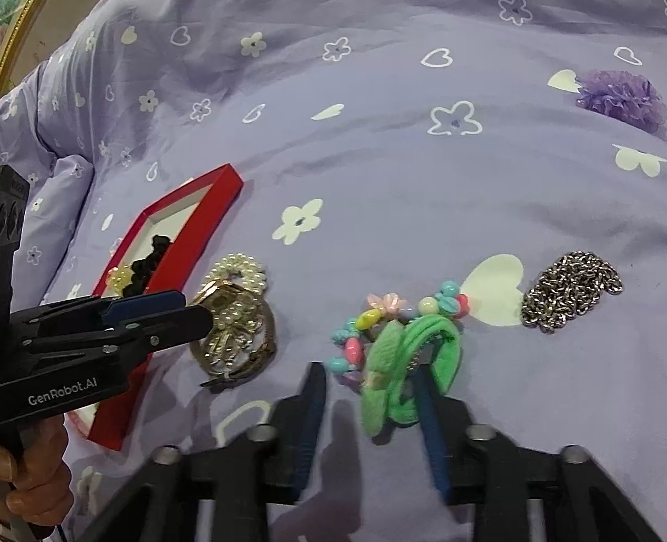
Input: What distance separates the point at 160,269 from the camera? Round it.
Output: About 9 inches
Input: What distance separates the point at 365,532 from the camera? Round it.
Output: About 4 inches
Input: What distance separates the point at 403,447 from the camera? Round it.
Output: About 4 inches
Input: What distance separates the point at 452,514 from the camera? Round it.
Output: About 3 inches
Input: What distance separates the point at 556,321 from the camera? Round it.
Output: About 4 inches
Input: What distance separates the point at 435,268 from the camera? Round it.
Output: About 6 inches
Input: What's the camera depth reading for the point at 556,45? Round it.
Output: About 9 inches
